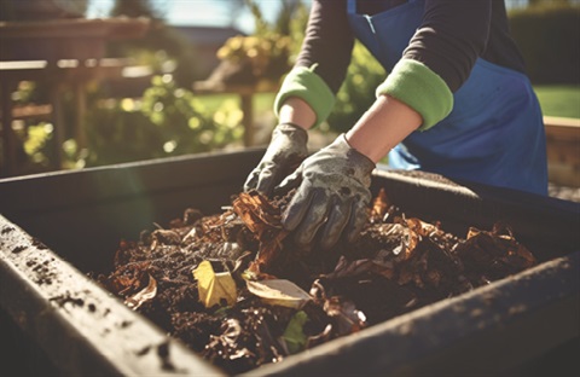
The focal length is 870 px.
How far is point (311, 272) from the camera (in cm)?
143.6
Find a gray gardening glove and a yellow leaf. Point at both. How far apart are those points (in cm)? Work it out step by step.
Gray gardening glove: pixel (329, 195), depth ≈ 142.4 cm
Yellow leaf: pixel (279, 293), depth ≈ 131.8 cm
Difference across the image ≈ 16.7 cm
Depth difference = 142.4 - 131.8 = 10.6 cm
Straight-line distance = √(difference across the image² + depth difference²) = √(16.7² + 10.6²) = 19.8 cm
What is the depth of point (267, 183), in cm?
160.7
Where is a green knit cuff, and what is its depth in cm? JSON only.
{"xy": [418, 91], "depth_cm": 148.4}
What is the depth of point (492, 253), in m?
1.46
